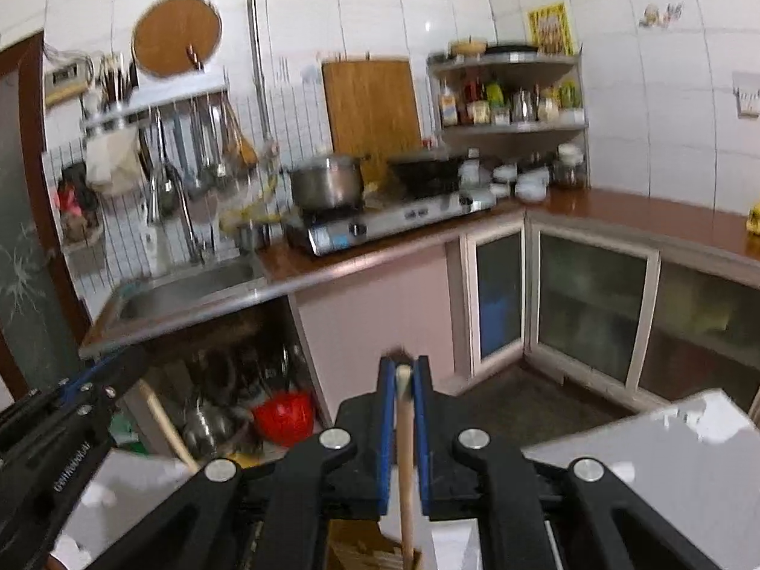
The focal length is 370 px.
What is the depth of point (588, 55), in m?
1.383
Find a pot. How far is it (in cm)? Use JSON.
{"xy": [325, 182], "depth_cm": 112.8}
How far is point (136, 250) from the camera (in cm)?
116.9
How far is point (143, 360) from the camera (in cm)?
16.5
